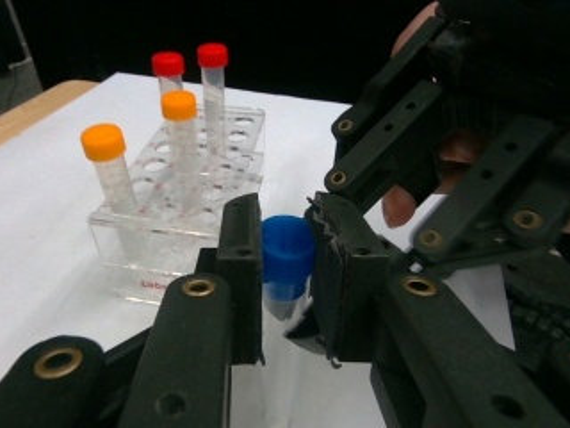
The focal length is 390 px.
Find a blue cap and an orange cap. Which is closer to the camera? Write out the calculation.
Blue cap: pixel (287, 234), depth: about 9.9 cm
Orange cap: pixel (104, 143), depth: about 19.4 cm
Comparison: 9.9 < 19.4
Answer: blue cap
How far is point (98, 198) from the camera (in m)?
0.352
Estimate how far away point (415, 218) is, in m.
0.323
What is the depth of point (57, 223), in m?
0.327
